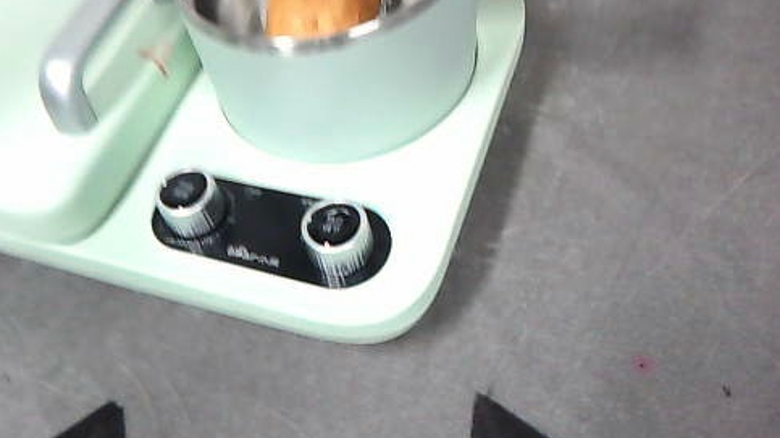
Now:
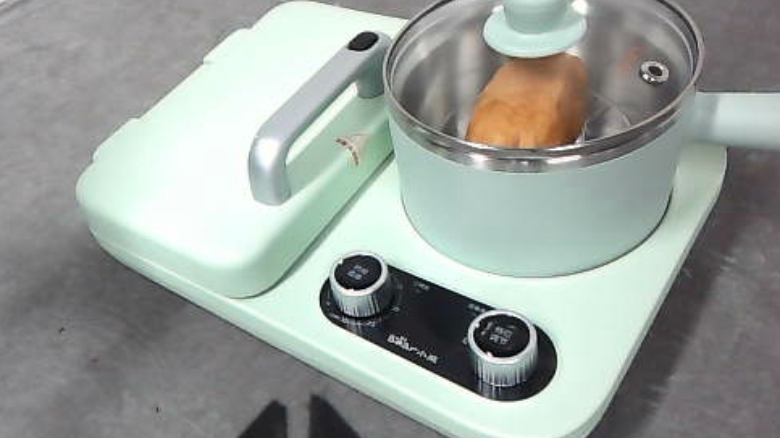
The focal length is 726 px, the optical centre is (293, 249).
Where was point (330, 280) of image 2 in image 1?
[157, 204]
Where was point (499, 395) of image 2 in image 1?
[343, 283]
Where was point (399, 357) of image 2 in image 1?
[243, 269]
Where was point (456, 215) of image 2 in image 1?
[271, 112]
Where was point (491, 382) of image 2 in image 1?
[333, 272]
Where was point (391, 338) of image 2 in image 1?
[231, 251]
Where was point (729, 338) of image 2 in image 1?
[551, 184]
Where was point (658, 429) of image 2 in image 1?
[498, 282]
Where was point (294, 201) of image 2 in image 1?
[104, 126]
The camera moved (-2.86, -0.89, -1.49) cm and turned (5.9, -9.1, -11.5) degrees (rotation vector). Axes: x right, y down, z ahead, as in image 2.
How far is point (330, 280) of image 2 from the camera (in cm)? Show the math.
Match in image 1: (157, 204)
Lens distortion: small
Without the rotation = (157, 204) rotated by (-5.9, 9.1, 11.5) degrees = (277, 264)
Parallax in x = 277 - 330 = -53 px
Pixels from centre = 277 - 293 = -16 px
Depth = (focal length · move right - pixels from centre · move ahead) / parallax = (726 · (-2.86) - (-16) · (-1.49)) / (-53) = (-2076.36 - 23.84) / (-53) = -2100.2 / (-53) = 39.6 cm
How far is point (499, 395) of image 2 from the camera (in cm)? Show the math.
Match in image 1: (343, 283)
Lens distortion: small
Without the rotation = (343, 283) rotated by (-5.9, 9.1, 11.5) degrees = (446, 381)
Parallax in x = 446 - 499 = -53 px
Pixels from centre = 446 - 293 = 153 px
Depth = (focal length · move right - pixels from centre · move ahead) / parallax = (726 · (-2.86) - 153 · (-1.49)) / (-53) = (-2076.36 - (-227.97)) / (-53) = -1848.39 / (-53) = 34.9 cm
